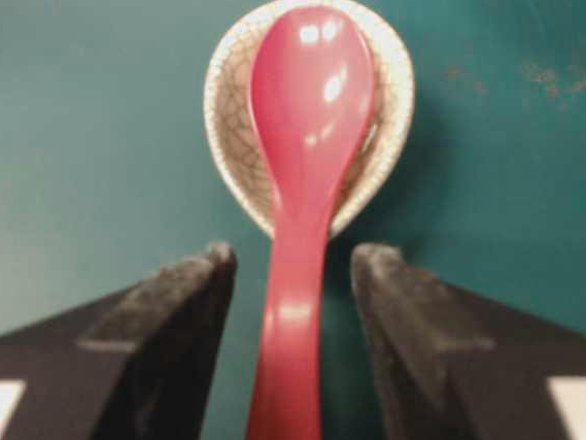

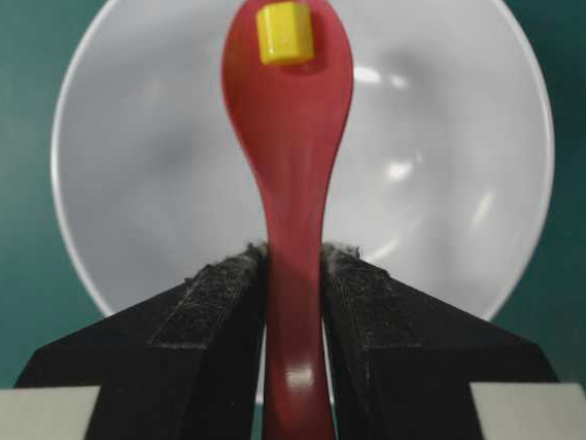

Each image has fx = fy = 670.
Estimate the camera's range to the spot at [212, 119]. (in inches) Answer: 9.9 inches.
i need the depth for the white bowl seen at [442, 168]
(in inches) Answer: 9.5 inches.
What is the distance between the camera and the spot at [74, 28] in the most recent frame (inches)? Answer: 11.4 inches.
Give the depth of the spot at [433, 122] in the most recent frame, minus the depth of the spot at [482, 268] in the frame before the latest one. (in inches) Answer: 1.9 inches.
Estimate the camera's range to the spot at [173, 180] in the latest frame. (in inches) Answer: 9.7 inches.
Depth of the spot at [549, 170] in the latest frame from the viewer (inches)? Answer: 7.7 inches.
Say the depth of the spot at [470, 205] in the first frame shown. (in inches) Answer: 8.1 inches.
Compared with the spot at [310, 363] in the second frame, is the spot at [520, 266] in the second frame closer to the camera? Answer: No.
